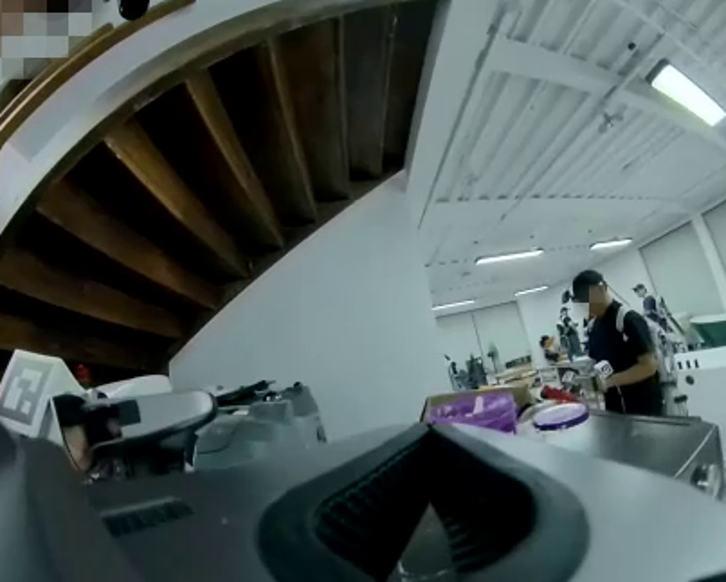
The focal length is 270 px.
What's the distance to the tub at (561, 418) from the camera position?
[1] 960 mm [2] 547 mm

[2] 547 mm

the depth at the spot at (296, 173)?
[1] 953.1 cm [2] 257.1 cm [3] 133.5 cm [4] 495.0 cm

[3] 133.5 cm

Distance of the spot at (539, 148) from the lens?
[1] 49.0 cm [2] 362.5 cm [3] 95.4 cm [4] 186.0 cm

[4] 186.0 cm

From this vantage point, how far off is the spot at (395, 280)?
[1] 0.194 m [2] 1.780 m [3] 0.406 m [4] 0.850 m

[2] 1.780 m

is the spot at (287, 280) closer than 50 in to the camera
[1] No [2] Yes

[1] No

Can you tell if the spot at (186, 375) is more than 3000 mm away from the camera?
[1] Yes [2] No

[2] No

